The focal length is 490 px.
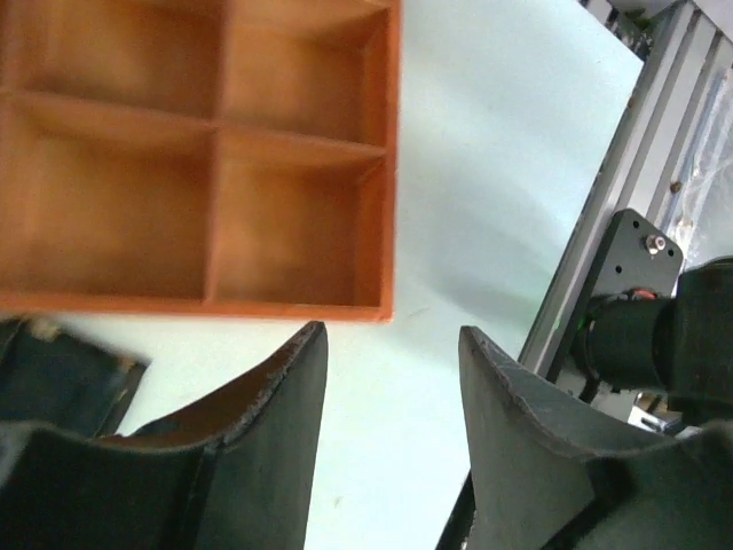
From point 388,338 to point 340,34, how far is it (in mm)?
183

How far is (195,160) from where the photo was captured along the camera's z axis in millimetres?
272

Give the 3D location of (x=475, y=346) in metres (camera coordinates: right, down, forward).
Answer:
(0.027, 0.017, 0.118)

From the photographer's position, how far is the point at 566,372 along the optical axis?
0.321 meters

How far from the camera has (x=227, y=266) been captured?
27.4cm

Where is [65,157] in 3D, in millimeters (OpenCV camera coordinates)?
(-150, -59, 254)

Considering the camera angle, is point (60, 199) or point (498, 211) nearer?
point (60, 199)

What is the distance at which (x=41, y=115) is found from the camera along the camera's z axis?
0.230 metres

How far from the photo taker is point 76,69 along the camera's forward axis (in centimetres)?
26.1

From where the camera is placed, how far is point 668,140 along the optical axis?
15.21 inches

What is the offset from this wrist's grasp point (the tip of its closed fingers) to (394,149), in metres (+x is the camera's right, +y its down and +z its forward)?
(0.008, -0.084, 0.109)

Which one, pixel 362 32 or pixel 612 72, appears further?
pixel 612 72

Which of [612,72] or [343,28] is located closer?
[343,28]

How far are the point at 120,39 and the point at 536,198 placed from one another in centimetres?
27.1

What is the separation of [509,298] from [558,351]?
5.0cm

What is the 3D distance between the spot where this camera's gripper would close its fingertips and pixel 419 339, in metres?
0.159

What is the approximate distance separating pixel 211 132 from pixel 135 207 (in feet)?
0.197

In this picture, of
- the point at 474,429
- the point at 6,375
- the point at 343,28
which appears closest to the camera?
the point at 474,429

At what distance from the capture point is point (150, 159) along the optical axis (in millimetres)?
266

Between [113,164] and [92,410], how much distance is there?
0.403ft

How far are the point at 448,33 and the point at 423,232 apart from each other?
14.1 centimetres

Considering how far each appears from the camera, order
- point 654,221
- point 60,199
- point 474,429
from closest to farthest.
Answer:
point 474,429 < point 60,199 < point 654,221

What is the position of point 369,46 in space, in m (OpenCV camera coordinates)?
(0.002, -0.138, 0.298)

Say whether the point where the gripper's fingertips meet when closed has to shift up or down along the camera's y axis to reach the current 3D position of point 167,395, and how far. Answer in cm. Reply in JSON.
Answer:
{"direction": "down", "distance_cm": 4.4}

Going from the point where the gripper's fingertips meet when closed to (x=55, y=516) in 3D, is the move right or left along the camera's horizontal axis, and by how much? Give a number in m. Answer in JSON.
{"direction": "left", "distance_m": 0.031}

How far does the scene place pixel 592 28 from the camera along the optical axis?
1.232ft

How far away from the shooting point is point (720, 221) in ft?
1.298
